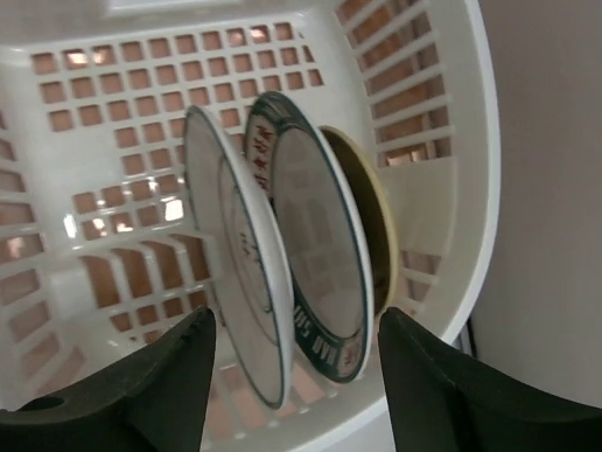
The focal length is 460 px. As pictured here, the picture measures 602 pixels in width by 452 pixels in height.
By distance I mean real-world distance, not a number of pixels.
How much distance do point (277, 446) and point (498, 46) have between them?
0.363m

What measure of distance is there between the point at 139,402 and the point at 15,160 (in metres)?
0.310

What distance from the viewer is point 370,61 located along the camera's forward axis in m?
0.389

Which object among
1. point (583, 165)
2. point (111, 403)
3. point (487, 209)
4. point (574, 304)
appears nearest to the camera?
point (111, 403)

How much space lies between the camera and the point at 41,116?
353 millimetres

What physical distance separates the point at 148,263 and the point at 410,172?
21.2 centimetres

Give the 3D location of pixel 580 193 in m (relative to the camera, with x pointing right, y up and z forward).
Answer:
(0.219, 0.026, 0.362)

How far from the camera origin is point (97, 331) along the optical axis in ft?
1.174

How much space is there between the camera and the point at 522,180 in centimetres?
41.7

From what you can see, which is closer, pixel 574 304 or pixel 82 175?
pixel 82 175

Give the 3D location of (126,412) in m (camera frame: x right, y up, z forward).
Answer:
(-0.028, -0.030, 0.072)

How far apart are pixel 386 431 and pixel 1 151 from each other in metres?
0.426

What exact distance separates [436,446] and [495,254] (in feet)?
1.394

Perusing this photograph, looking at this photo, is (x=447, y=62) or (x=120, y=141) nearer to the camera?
(x=447, y=62)

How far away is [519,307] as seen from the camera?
457mm

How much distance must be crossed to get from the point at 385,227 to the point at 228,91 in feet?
0.638

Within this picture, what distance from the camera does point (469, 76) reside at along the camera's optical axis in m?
0.304

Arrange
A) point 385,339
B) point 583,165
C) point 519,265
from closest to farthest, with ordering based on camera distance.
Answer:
point 385,339, point 583,165, point 519,265

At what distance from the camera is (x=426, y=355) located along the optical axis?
3.86 inches

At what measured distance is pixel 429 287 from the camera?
324 mm

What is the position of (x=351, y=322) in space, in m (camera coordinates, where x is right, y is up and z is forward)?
(0.030, -0.057, 0.274)

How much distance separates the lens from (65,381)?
0.968 feet
